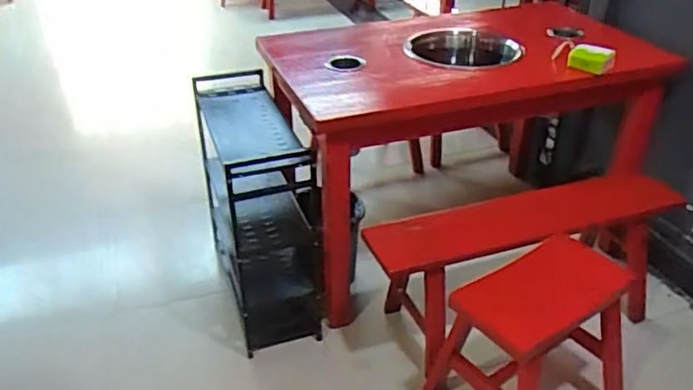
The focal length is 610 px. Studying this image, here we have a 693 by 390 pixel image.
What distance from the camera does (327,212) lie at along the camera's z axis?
188.2 cm

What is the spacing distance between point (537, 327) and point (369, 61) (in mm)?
1015

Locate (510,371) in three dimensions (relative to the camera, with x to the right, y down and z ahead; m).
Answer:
(0.400, 0.431, 1.491)

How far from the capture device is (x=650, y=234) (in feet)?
6.660

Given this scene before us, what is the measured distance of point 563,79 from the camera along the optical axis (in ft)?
5.594

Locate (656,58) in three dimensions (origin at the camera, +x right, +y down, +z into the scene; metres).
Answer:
(0.874, -0.386, 1.726)

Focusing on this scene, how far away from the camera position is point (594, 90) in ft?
5.643

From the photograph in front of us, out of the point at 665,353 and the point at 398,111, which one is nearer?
the point at 398,111

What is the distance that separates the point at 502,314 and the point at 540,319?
7.8 centimetres

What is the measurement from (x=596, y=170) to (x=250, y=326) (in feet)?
4.107

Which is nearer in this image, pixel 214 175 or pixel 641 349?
pixel 641 349

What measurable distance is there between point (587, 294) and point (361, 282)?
0.802 metres

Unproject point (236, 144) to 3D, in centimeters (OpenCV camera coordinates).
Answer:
(-30.2, -13.8, 167.8)

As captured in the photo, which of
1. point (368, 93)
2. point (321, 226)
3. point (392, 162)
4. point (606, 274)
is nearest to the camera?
point (606, 274)

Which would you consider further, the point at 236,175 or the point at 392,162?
the point at 392,162

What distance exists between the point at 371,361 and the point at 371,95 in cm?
75.3

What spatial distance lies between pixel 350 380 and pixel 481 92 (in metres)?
0.865

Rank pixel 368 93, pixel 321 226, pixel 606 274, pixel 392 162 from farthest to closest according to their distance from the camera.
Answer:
pixel 392 162 > pixel 321 226 > pixel 368 93 > pixel 606 274

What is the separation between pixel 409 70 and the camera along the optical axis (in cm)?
179.9

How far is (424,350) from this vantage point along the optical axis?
5.889 feet

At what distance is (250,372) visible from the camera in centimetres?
175.1

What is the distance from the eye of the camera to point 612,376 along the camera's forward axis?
1576 mm

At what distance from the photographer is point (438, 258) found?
1557 mm
